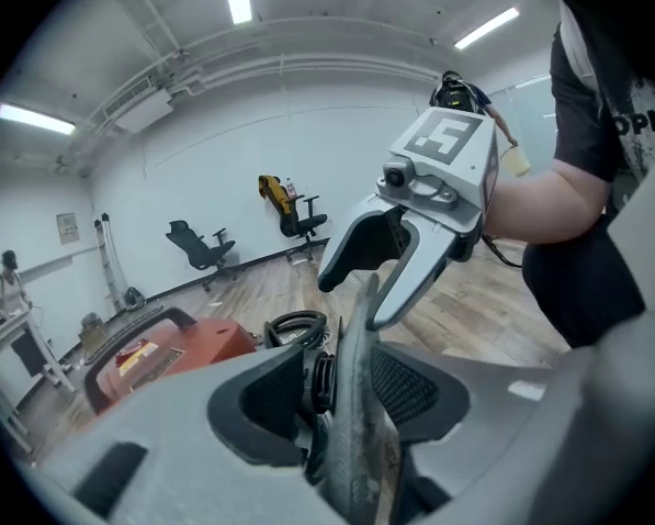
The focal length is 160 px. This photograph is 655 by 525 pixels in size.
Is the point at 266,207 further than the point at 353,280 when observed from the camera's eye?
Yes

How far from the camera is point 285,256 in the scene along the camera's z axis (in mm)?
2565

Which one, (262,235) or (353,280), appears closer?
(353,280)

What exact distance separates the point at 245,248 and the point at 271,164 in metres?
1.397

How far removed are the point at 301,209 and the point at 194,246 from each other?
1.659m

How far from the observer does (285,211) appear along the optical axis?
2070mm

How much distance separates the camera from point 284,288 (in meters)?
1.379

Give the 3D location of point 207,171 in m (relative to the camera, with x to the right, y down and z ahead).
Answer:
(-1.887, -1.429, 2.120)

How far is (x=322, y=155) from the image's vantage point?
94.14 inches

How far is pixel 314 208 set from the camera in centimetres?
258.7

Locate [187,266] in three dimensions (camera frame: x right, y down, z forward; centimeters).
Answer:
(-245.6, 5.8, 242.3)

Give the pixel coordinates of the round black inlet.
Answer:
(315, 382)

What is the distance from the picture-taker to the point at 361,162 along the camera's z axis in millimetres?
2520

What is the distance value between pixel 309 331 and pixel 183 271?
3.062m

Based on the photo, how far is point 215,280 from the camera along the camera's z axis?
229.6 cm

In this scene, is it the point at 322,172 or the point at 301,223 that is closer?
the point at 301,223

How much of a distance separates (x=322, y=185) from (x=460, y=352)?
8.697 feet

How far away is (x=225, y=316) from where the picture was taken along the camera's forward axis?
1128 millimetres
